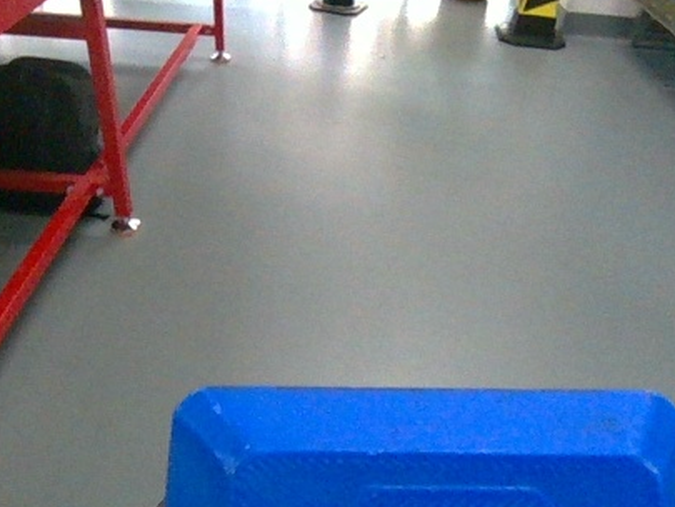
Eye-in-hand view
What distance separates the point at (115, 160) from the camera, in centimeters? 181.9cm.
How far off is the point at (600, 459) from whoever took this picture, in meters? 0.061m.
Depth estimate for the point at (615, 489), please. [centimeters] 6.0cm.
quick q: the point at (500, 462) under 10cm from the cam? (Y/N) Y.
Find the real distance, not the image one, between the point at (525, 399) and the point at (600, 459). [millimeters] 10mm.
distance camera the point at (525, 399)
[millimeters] 68mm.
